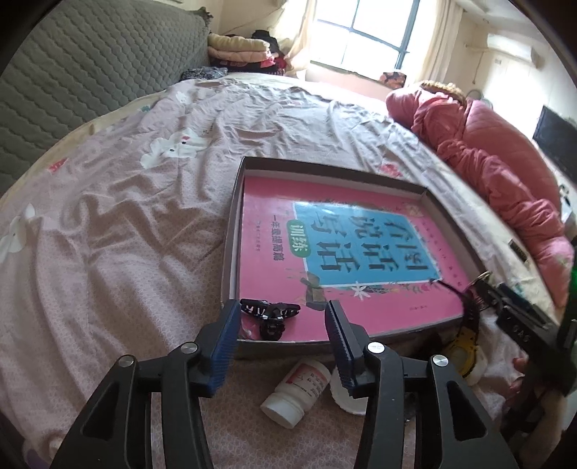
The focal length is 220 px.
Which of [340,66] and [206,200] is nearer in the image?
[206,200]

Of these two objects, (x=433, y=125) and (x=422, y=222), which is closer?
(x=422, y=222)

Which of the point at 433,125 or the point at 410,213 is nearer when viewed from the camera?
the point at 410,213

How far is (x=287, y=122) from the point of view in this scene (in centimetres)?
46.9

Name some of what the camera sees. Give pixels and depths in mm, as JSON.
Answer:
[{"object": "bedspread", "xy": [108, 224], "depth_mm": 185}, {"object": "white pill bottle", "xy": [298, 390], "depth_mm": 114}, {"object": "pink book", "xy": [346, 248], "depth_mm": 220}, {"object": "shallow cardboard box", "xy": [231, 230], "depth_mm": 180}]

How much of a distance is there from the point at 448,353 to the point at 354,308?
111 mm

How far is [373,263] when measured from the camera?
21.2 centimetres

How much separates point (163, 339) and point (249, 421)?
0.257 feet

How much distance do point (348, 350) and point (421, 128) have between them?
1010mm

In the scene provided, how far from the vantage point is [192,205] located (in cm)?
22.1

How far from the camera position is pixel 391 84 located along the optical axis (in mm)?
2018

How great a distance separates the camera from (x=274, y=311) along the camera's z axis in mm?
144

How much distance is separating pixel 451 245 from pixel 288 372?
11.24 inches

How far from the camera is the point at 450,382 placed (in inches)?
1.91

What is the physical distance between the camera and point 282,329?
0.459 feet

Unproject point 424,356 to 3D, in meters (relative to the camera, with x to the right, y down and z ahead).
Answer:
(0.118, 0.092, 0.144)

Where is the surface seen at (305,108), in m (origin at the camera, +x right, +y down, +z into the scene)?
(0.064, -0.428, 0.589)

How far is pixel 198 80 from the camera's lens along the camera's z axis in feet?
2.349
